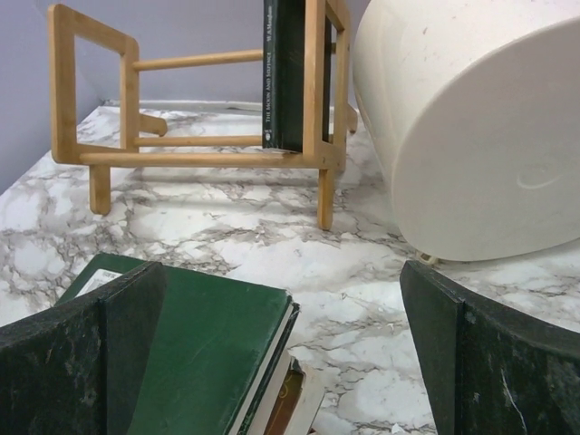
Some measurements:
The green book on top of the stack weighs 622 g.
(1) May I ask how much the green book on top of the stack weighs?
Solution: 622 g
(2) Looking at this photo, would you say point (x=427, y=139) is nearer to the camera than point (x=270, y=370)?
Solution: No.
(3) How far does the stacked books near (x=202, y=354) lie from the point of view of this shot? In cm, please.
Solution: About 18.1 centimetres.
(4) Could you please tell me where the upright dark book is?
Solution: The upright dark book is in the wooden rack.
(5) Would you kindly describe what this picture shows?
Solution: A marble-patterned surface holds a wooden rack with a dark book in it, a stack of books with a green one on top, and a large white rounded object, with two dark gripper fingers in the foreground.
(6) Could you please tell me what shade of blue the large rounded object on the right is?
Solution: The large rounded object on the right is white, not blue.
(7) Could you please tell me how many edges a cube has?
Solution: A cube has twelve edges.
